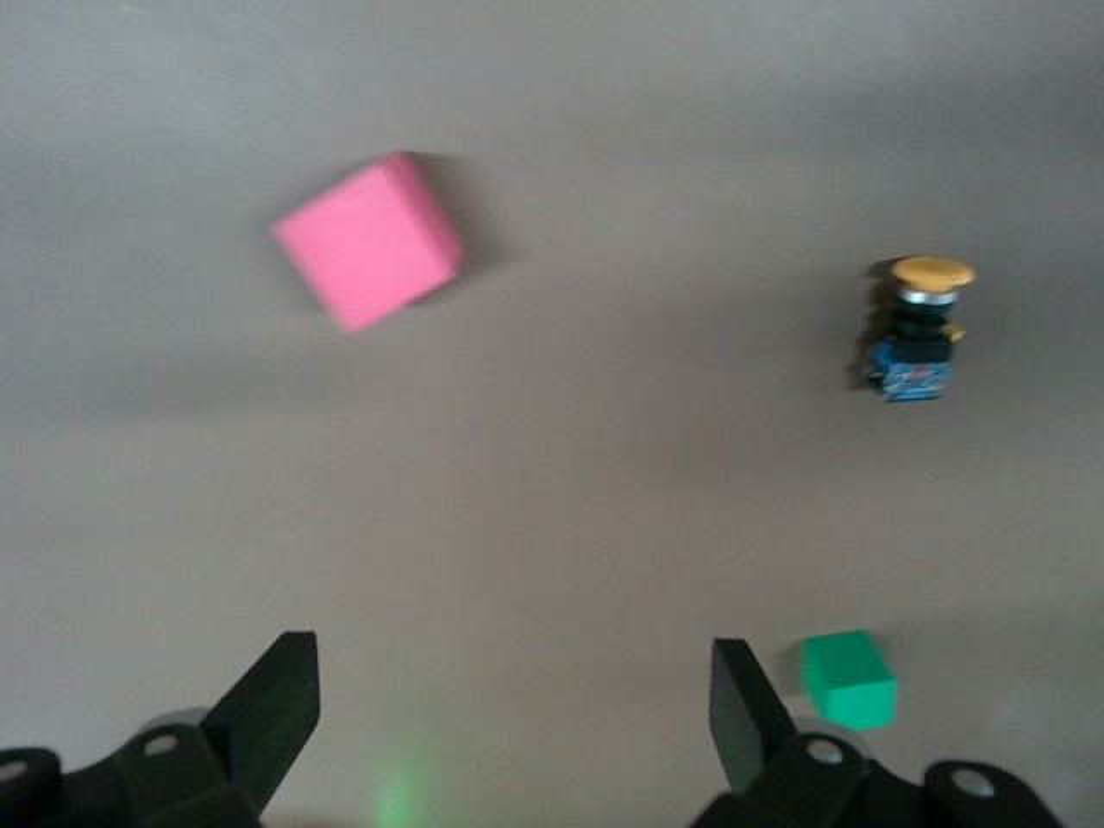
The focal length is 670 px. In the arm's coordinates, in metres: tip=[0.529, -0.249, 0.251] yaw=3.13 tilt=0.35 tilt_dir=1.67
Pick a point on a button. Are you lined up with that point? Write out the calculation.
Button: pixel (918, 330)
Going straight down, the gripper lands at: (519, 345)
Gap right in the picture ~ 0.227 m
Gap up in the picture ~ 0.009 m
Picture right, in the arm's axes = (cos(yaw), sin(yaw)) = (cos(3.13), sin(3.13)) = (-1.000, 0.012)
Picture up, in the arm's axes = (-sin(yaw), cos(yaw)) = (-0.012, -1.000)
Move = gap right * picture right + gap up * picture up = 0.227 * (-1.000, 0.012) + 0.009 * (-0.012, -1.000) = (-0.227, -0.006) m
New position = tip + move = (0.529, -0.249) + (-0.227, -0.006) = (0.302, -0.255) m
Length of the move = sqrt((-0.227)**2 + (-0.006)**2) = 0.227 m
Lined up (within 0.02 m)? 0.227 >= 0.02, so no
